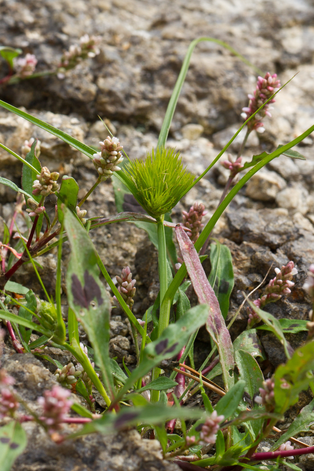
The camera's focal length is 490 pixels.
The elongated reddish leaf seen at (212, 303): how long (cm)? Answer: 5.2
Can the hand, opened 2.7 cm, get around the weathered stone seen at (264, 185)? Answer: Yep.
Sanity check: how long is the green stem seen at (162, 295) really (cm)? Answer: 6.0
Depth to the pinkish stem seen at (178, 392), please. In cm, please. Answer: 15.7
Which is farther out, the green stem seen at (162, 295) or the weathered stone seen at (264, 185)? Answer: weathered stone
